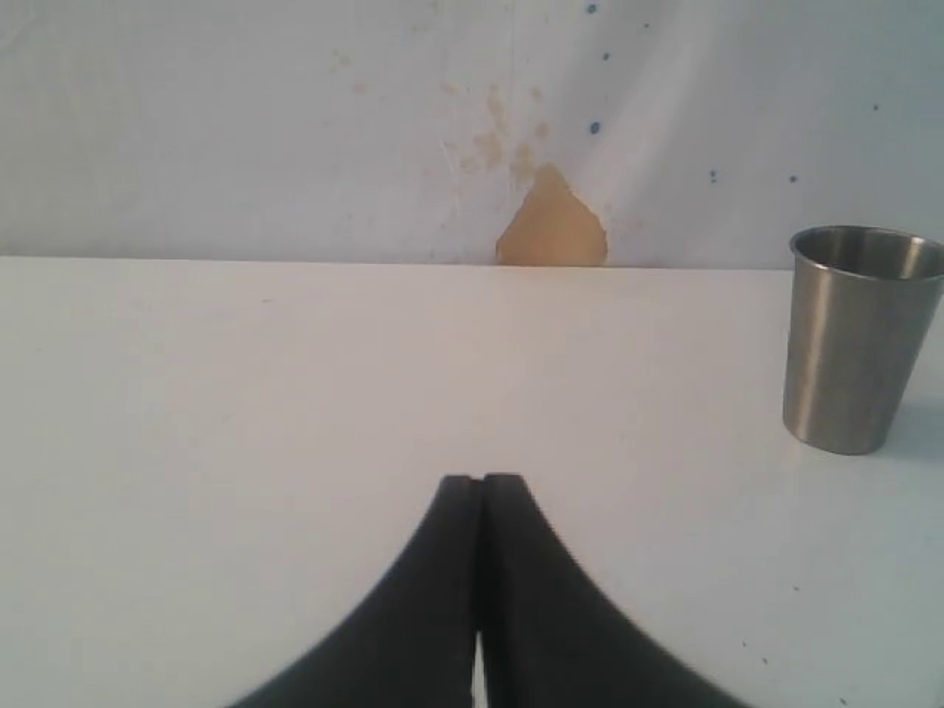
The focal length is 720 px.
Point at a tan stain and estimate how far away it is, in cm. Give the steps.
Pixel: (552, 229)
Opposite edges: (551, 264), (553, 165)
Size in pixels = sqrt((553 - 551)^2 + (264 - 165)^2) = 99 px
Actual size ≈ 9.6 cm
Depth = focal length * actual size / size in pixels = 720 * 9.6 / 99 = 69.8 cm
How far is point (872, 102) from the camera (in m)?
0.62
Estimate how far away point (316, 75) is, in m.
0.64
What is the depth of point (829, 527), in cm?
38.5
